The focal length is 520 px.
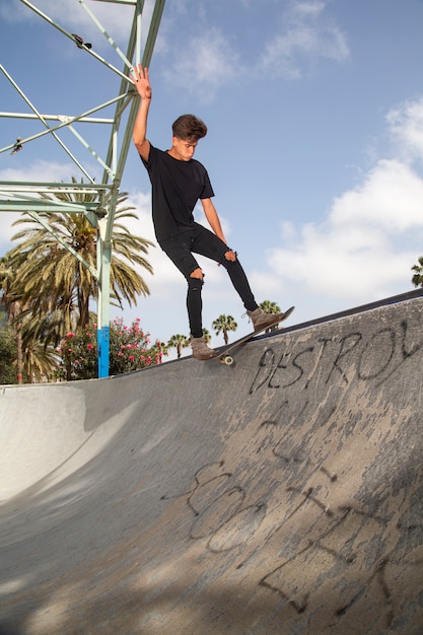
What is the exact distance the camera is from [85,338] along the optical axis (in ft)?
57.4

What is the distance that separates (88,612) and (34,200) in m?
11.8

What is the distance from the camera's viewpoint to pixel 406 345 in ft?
6.75

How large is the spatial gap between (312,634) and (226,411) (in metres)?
1.82

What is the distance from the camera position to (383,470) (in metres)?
1.78

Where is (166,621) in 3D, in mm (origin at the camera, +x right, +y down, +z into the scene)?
(-151, 1025, 1751)

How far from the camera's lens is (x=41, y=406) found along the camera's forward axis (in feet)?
26.2

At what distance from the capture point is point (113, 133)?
38.8ft

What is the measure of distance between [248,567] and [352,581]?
43cm

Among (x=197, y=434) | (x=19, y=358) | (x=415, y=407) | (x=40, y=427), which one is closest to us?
(x=415, y=407)

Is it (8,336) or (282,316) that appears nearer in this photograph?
(282,316)

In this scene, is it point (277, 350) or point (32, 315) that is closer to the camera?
point (277, 350)

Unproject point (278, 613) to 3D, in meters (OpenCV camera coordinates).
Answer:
(0.20, 0.88, 1.55)

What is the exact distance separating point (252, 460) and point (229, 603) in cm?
86

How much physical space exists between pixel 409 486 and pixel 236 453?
1.18 metres

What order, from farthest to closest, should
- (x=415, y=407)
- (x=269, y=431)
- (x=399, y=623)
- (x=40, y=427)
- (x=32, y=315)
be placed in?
(x=32, y=315) → (x=40, y=427) → (x=269, y=431) → (x=415, y=407) → (x=399, y=623)

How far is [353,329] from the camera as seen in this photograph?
2398mm

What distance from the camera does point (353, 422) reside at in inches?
82.0

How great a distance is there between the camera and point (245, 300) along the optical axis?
3.76m

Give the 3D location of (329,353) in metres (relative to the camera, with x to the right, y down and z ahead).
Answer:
(0.57, 0.17, 2.50)

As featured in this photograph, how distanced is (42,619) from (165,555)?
525mm

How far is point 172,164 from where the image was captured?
372cm
